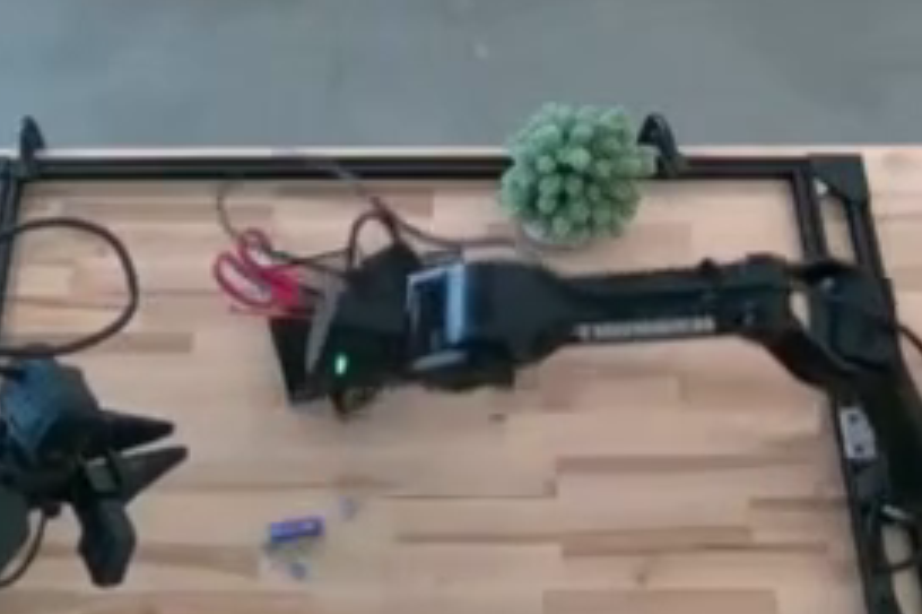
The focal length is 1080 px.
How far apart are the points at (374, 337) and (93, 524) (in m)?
0.233
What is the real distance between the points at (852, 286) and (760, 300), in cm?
8.5
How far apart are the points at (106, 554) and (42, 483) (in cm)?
7.1
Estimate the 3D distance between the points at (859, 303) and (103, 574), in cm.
52.5
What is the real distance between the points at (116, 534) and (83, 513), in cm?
3.0
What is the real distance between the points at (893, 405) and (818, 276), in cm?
12.9
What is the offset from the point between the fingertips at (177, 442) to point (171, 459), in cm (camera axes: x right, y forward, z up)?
-0.1, -1.9, -1.0
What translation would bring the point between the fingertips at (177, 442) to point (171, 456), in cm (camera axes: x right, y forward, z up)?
-0.1, -2.2, -0.7
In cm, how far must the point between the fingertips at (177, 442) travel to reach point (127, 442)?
3.7
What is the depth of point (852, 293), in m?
0.720
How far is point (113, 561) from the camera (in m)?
0.686
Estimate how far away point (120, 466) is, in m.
0.726
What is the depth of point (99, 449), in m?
0.781
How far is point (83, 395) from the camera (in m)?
0.692
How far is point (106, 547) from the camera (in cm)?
67.7
